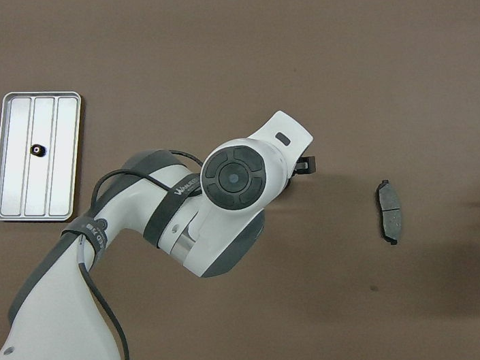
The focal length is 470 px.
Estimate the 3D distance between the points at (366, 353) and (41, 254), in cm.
61.4
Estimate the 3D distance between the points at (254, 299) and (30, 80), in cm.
59.4
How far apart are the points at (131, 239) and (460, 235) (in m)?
0.607
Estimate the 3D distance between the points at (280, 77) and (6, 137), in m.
0.528
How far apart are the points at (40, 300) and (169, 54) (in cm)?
58.4
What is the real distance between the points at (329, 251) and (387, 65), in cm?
37.1
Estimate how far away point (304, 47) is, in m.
0.907
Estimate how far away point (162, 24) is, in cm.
91.6
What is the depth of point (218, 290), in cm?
84.9
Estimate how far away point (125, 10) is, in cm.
92.2
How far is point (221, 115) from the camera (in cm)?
88.7
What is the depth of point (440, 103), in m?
0.895
